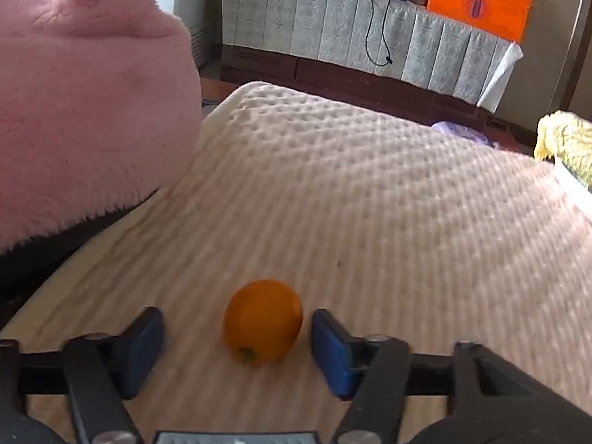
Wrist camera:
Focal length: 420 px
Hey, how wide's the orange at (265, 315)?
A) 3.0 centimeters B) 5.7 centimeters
A)
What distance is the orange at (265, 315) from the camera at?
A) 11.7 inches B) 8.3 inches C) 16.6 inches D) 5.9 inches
D)
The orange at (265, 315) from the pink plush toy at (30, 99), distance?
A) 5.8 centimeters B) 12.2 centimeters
B)
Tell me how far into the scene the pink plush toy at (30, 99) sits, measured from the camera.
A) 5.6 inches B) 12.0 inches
A)
